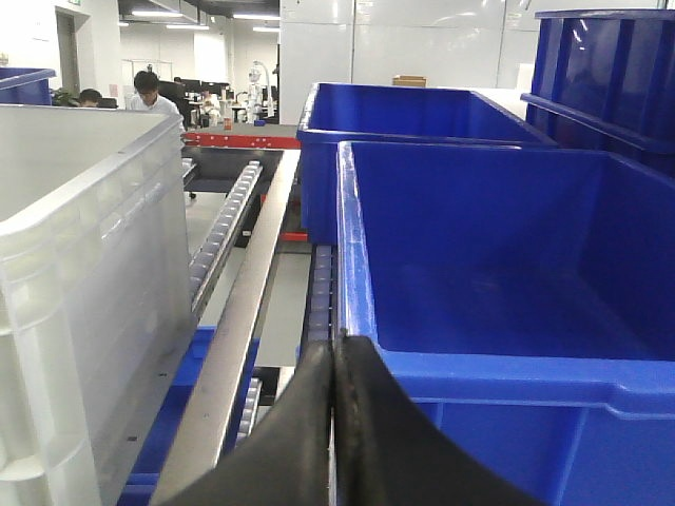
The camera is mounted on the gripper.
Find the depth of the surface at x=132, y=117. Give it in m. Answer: ~0.494 meters.
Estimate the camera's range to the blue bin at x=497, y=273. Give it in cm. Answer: ~69.8 centimeters.
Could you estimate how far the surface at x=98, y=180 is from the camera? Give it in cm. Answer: ~30.1 centimeters.
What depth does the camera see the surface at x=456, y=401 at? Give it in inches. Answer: ~9.1 inches.
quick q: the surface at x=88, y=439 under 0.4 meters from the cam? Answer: Yes.
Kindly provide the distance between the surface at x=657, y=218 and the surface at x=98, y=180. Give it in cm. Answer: ~53.5 centimeters.
